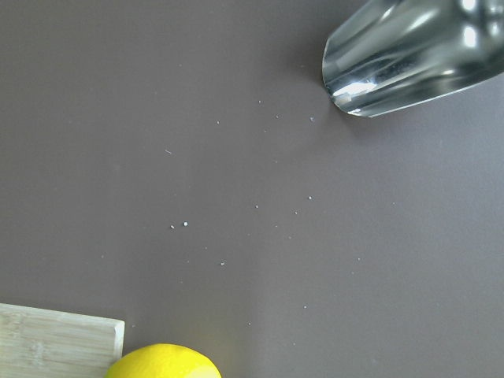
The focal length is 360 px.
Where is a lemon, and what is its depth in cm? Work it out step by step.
Location: (164, 361)
Opposite edges: (118, 360), (211, 360)
Size in pixels = 211 − 118 = 93 px
Real size ≈ 6.8 cm
Depth = focal length × real size / size in pixels = 360 × 6.8 / 93 = 26.3 cm
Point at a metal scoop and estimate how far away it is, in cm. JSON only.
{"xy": [417, 51], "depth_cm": 27.0}
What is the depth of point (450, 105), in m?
0.29
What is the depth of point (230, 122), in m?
0.30
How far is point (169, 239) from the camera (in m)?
0.30
